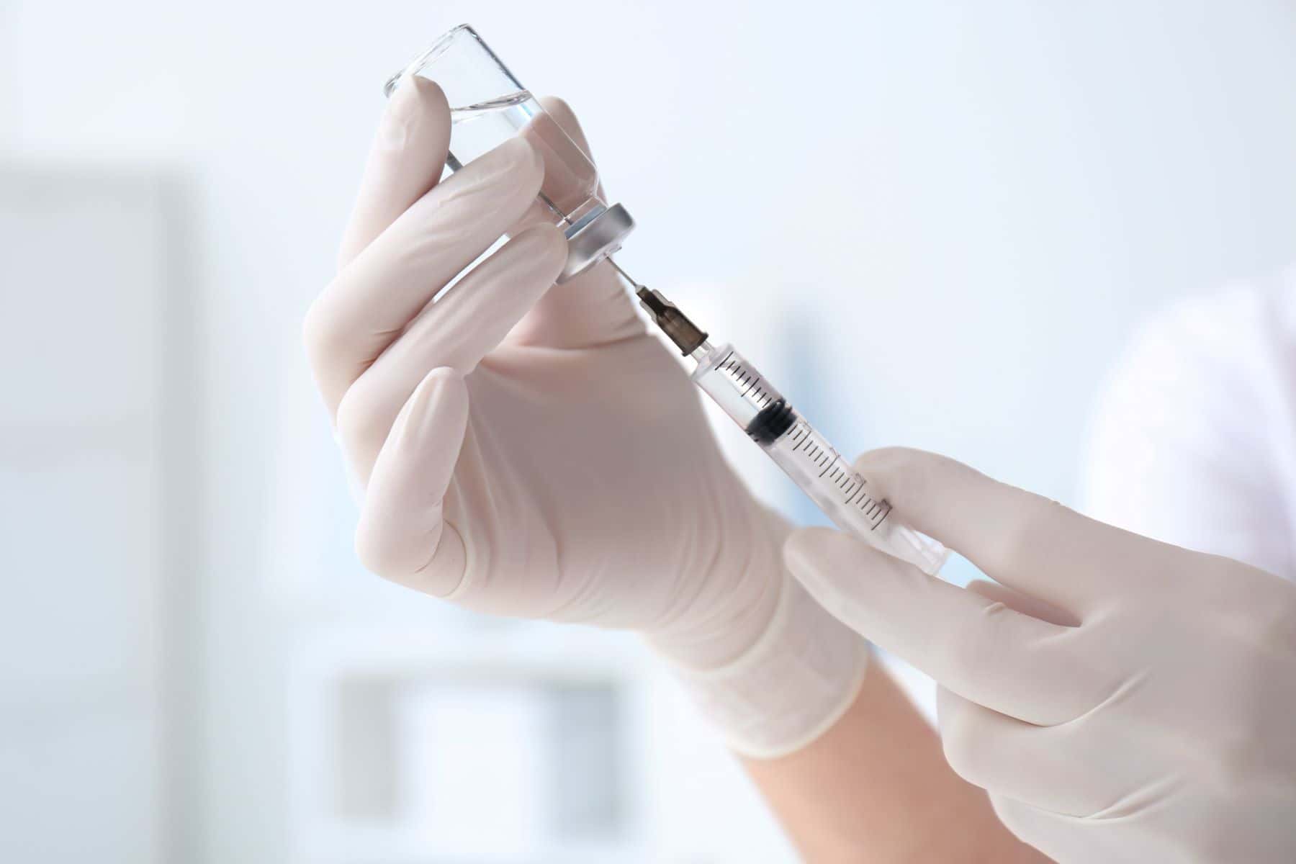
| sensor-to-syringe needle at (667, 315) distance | 26.0 cm. |
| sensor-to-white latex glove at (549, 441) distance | 29.5 cm. |
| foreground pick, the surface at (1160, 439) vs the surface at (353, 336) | The surface at (353, 336). |
